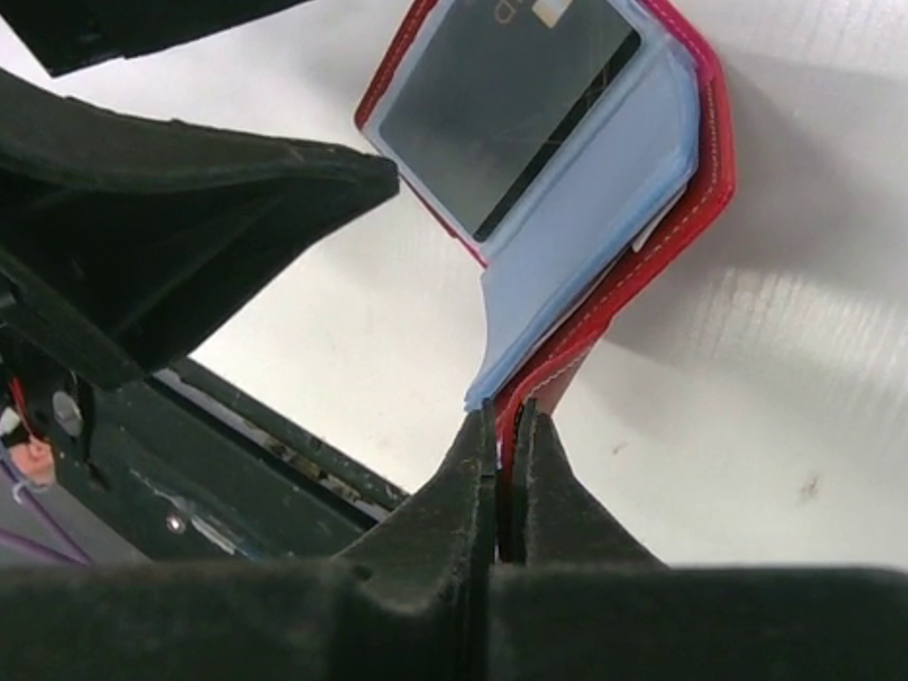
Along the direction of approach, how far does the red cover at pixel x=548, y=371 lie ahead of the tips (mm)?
The red cover at pixel x=548, y=371 lies ahead of the gripper tips, along the gripper axis, by 19mm.
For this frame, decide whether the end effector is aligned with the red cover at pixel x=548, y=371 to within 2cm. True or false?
True.
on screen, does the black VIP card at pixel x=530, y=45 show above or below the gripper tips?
The black VIP card at pixel x=530, y=45 appears above the gripper tips in the photo.
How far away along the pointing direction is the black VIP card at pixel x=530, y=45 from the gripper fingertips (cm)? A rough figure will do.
The forward offset of the black VIP card at pixel x=530, y=45 from the gripper's fingertips along the approach axis is 12cm.
